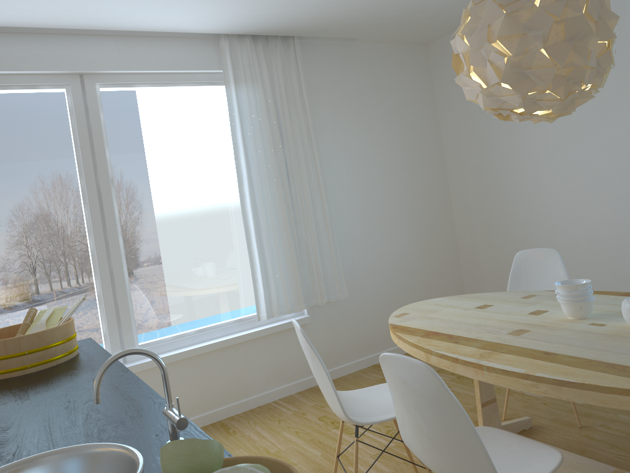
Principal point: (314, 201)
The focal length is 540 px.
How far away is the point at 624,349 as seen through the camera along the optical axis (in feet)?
6.27

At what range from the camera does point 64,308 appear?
2.33 meters

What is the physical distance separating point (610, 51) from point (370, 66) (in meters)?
2.84

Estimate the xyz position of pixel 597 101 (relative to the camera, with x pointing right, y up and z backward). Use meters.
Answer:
(1.97, 0.70, -3.81)

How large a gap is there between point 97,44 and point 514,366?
3142mm

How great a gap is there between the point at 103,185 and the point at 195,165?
665mm

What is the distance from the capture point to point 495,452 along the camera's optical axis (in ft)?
6.18

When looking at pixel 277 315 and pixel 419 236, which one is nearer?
pixel 277 315

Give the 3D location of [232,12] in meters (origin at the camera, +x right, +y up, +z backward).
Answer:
(-0.53, 1.23, -3.54)

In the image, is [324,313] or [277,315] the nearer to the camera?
[277,315]

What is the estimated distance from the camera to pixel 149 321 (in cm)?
370

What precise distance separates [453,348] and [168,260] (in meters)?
2.24

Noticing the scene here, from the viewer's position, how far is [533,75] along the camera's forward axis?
2022 mm

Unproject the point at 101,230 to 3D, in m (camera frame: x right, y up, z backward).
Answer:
(-1.39, -0.18, -3.55)

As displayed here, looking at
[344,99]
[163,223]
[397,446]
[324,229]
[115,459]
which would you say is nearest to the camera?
[115,459]

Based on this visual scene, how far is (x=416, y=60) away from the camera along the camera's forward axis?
5.02 meters

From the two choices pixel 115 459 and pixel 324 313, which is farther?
pixel 324 313

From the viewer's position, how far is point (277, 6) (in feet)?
11.7

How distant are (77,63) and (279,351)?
244cm

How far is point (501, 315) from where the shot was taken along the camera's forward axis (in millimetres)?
2621

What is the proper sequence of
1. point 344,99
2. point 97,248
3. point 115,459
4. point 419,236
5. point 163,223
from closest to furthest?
point 115,459 < point 97,248 < point 163,223 < point 344,99 < point 419,236

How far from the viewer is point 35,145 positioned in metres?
3.42

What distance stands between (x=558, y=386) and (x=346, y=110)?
3.17 metres
